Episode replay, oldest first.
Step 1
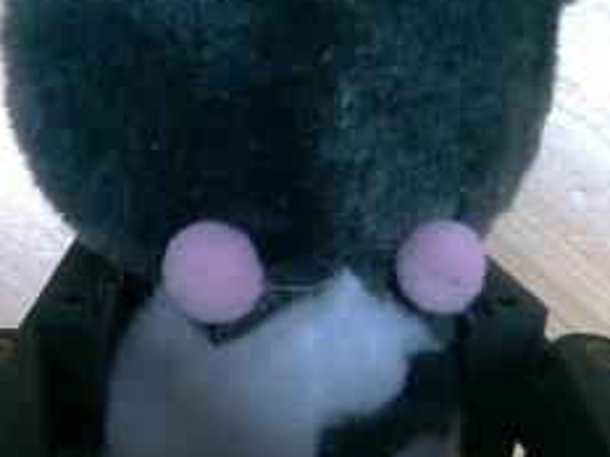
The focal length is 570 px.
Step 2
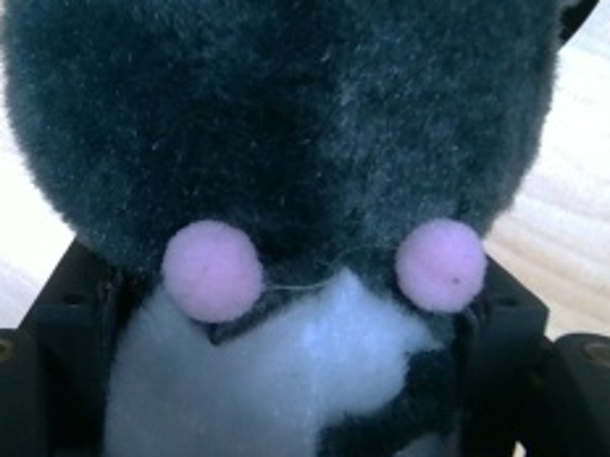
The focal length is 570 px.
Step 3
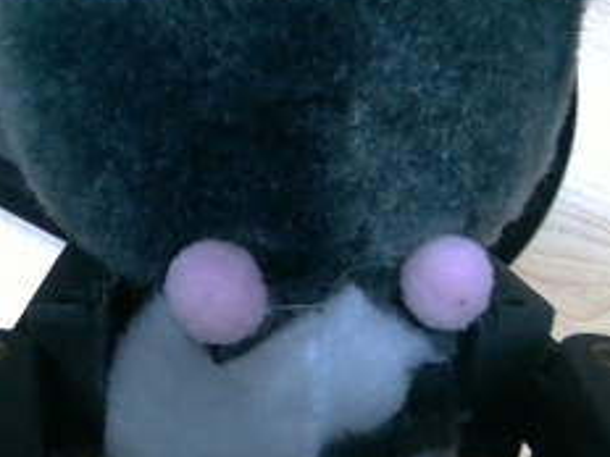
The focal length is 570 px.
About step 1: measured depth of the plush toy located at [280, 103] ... 7 centimeters.
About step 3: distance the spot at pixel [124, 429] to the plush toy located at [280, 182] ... 4 centimeters.
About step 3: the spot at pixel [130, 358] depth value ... 7 centimeters.
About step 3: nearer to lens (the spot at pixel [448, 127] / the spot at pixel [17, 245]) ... The spot at pixel [448, 127].
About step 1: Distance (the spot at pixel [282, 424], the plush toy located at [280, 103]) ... 4 centimeters.
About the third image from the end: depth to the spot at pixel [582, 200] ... 13 centimeters.
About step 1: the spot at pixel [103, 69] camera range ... 6 centimeters.
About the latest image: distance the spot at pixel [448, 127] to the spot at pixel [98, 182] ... 4 centimeters.
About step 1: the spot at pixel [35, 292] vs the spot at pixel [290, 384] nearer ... The spot at pixel [290, 384].
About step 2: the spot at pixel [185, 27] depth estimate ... 6 centimeters.
